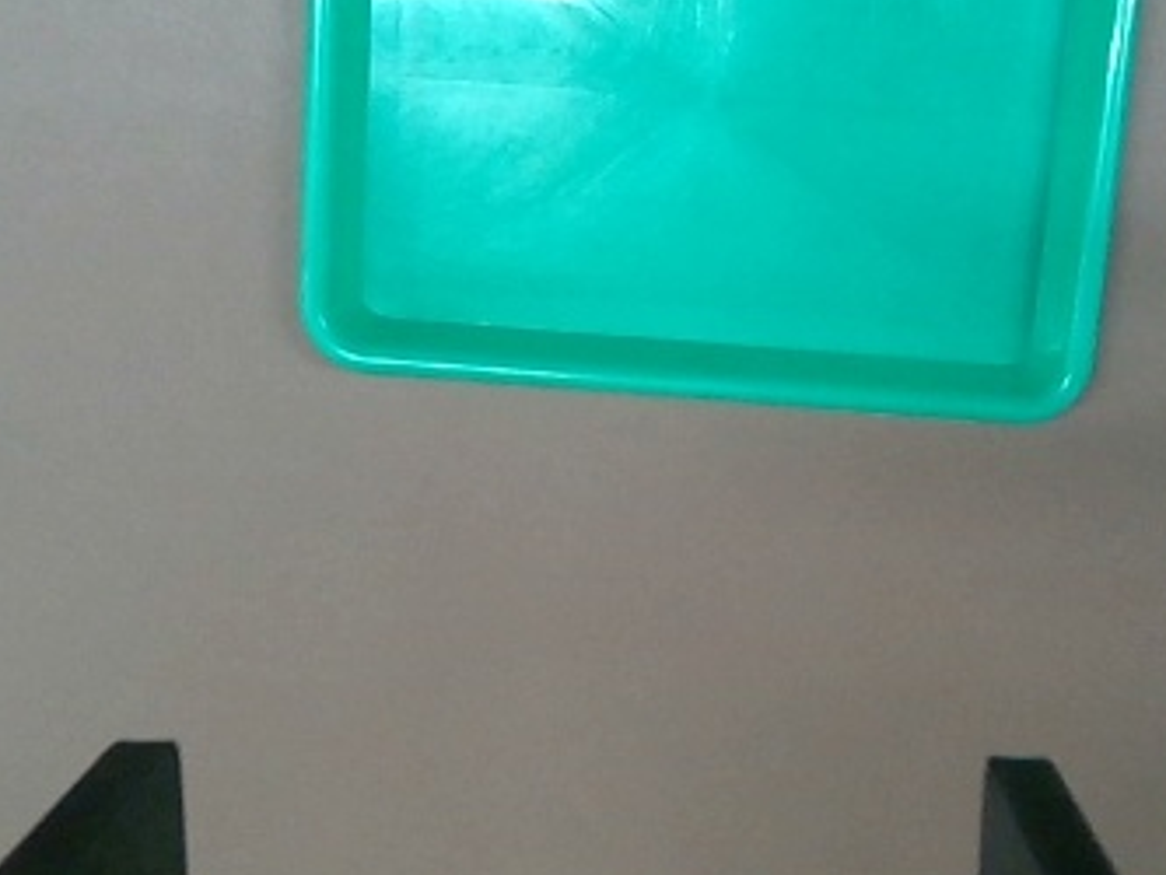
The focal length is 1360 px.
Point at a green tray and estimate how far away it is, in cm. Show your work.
Position in the image: (716, 82)
Edges: (313, 59), (1123, 117)
Apparent size = sqrt((1123 - 313)^2 + (117 - 59)^2) = 812 px
Physical size: about 33.6 cm
Depth = focal length * physical size / apparent size = 1360 * 33.6 / 812 = 56.3 cm
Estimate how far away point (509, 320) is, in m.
0.60
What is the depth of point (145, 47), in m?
0.58
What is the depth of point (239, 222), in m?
0.60
